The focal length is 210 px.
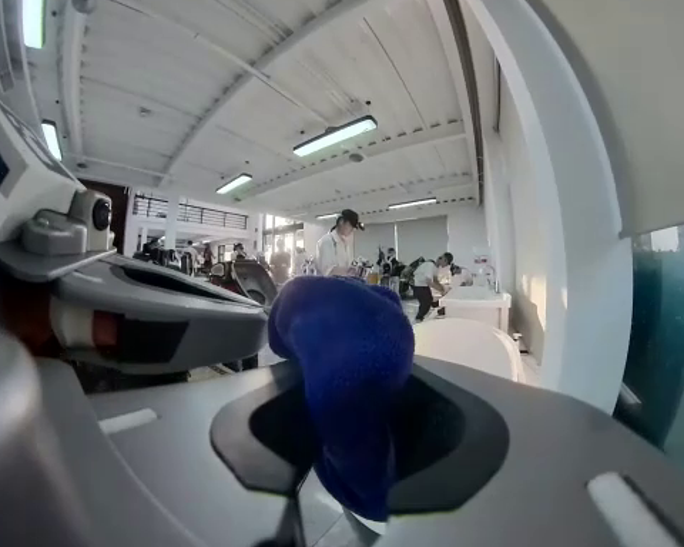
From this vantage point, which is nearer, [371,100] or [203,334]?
[203,334]

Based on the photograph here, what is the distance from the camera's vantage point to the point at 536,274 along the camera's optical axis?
1085 millimetres

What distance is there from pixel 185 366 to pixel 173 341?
14 mm

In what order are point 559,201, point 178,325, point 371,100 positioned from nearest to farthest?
point 178,325 < point 559,201 < point 371,100

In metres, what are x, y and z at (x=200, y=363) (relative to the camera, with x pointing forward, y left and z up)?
(0.092, 0.067, -0.043)

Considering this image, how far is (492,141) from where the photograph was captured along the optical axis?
6.035 feet

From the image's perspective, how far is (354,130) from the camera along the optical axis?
6.992ft

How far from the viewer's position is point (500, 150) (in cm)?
178.6

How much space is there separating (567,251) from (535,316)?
1.049 metres

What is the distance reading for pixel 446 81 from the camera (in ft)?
5.241

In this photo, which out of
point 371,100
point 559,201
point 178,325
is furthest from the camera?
point 371,100

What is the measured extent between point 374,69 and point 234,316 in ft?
8.315

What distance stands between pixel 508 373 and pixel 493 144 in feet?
7.846

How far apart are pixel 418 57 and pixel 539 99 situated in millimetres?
1809

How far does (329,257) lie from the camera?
1951 millimetres

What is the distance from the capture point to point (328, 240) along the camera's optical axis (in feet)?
6.439

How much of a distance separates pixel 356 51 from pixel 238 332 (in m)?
2.423

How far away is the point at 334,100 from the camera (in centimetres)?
205.4

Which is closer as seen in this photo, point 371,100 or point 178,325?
point 178,325

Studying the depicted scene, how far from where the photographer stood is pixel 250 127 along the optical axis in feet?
8.272

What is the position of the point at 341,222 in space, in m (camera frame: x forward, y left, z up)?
(1.977, 0.011, 0.471)

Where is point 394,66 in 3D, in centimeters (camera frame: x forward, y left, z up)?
(151.7, -45.7, 201.7)

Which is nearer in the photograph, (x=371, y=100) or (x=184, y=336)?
(x=184, y=336)
